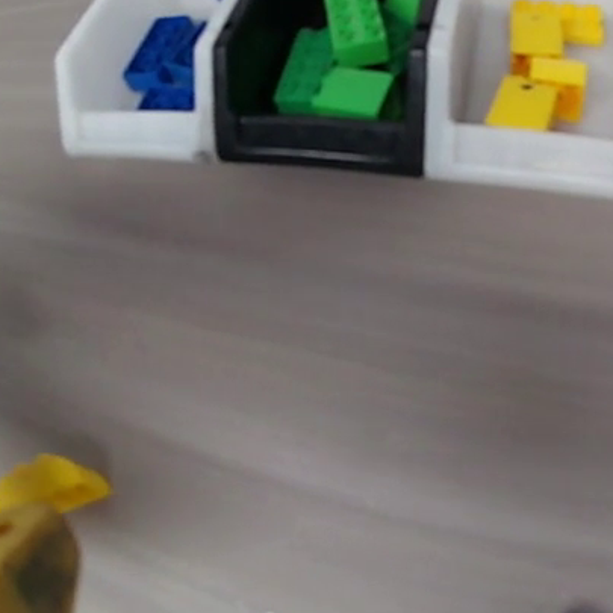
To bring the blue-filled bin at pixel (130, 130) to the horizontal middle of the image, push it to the right.
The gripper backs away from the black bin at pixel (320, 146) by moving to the right.
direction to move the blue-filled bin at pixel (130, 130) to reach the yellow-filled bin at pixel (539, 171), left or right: right
